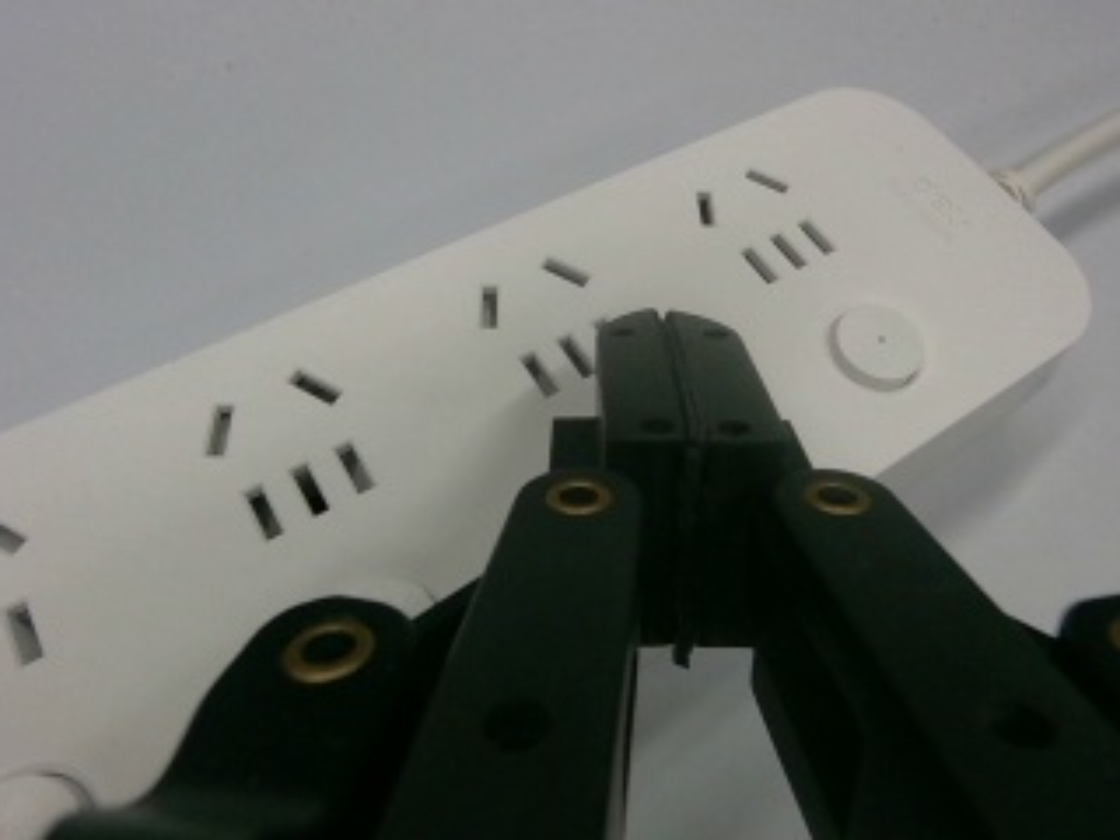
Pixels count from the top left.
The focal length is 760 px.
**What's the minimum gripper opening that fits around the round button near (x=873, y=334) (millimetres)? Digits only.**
15

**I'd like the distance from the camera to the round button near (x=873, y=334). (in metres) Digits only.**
0.121

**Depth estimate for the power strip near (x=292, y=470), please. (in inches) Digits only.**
4.0

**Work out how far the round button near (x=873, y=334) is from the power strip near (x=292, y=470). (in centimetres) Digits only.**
8.9

